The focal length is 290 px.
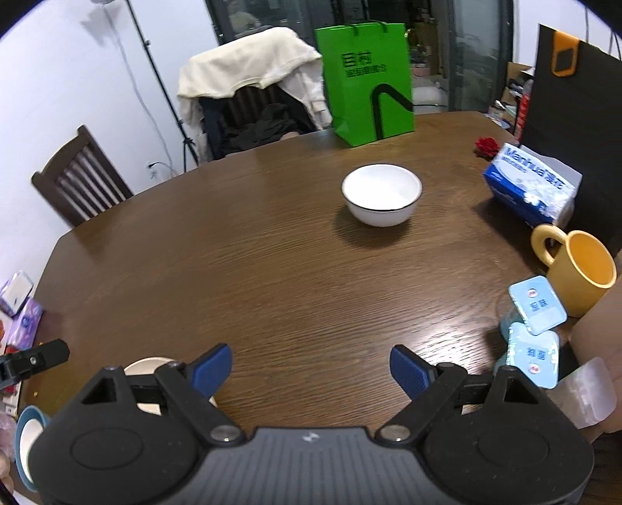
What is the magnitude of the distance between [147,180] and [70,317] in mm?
1236

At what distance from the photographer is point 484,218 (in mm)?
403

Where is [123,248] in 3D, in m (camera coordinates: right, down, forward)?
(-0.418, -0.069, 0.539)

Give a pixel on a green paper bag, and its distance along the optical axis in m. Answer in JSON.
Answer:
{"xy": [365, 83], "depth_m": 0.486}

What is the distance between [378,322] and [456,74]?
8.482 ft

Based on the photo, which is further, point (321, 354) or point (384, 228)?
point (384, 228)

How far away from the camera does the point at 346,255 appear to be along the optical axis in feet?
1.340

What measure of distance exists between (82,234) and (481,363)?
3.155 ft

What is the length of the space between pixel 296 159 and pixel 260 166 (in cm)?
8.2

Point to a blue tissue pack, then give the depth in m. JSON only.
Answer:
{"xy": [531, 186], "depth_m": 0.310}

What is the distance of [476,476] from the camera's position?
0.038 meters

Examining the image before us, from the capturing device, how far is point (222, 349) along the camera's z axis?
0.388ft

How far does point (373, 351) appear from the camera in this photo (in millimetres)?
320

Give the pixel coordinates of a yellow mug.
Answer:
[579,268]

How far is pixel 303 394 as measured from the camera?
30.5cm

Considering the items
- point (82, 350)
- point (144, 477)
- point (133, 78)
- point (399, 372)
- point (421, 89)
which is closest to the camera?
point (144, 477)

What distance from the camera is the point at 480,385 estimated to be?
0.263ft

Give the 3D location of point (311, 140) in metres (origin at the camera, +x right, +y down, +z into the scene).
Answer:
(-0.001, -0.330, 0.635)

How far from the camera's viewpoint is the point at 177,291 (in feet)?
1.409

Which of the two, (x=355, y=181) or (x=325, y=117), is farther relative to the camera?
(x=325, y=117)
